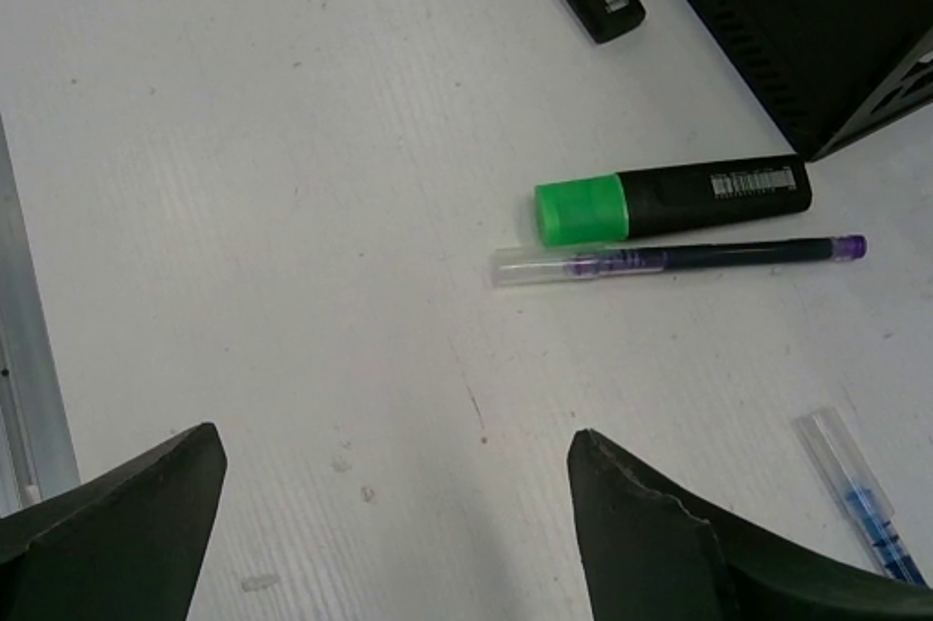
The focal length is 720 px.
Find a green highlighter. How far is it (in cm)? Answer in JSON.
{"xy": [646, 202], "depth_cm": 27.4}
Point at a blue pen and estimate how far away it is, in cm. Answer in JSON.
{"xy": [845, 471], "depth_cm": 25.7}
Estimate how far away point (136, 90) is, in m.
0.319
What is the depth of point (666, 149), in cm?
29.5
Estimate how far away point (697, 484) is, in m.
0.263
